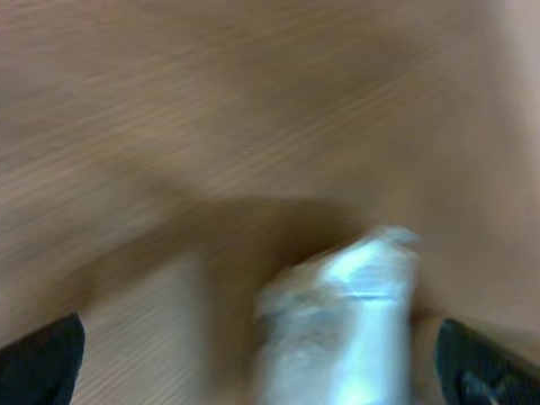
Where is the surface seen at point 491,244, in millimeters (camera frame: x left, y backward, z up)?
(-130, -217, -25)

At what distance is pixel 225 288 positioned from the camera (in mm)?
132

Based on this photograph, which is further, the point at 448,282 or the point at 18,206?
the point at 448,282

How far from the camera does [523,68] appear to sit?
24.1 cm

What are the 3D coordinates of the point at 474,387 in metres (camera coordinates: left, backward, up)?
(-0.045, -0.081, -0.040)

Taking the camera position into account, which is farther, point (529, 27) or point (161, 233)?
point (529, 27)

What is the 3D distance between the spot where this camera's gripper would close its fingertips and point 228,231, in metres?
0.047

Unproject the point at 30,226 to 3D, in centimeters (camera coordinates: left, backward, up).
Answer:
(6.8, -10.2, -0.7)

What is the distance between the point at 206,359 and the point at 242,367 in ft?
0.050

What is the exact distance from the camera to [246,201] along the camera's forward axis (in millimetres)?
137

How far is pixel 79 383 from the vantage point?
10.8cm

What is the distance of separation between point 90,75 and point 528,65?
26.8 cm

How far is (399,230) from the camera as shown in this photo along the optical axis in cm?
17.8

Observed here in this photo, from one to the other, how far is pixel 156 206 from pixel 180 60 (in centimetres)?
5.1

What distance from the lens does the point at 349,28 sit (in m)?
0.165

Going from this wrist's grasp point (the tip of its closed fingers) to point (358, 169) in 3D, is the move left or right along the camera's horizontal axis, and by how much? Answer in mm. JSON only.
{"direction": "right", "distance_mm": 43}

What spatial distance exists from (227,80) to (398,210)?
0.335 ft

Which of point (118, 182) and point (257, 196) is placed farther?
point (257, 196)

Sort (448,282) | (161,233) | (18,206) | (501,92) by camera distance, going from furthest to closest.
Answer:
(501,92)
(448,282)
(161,233)
(18,206)

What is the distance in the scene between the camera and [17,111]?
0.329 feet

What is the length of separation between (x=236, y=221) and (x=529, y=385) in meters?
0.094

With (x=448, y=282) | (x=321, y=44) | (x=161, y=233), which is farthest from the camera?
(x=448, y=282)

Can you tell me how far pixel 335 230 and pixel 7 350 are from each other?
0.394ft

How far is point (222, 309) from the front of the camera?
0.131 m

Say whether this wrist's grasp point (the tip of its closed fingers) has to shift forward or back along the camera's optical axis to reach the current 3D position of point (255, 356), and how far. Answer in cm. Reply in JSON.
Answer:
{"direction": "forward", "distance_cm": 4.3}

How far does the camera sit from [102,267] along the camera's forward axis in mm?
112

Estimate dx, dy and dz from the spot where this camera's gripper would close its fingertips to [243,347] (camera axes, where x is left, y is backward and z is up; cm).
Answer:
(0.7, -4.0, -1.9)
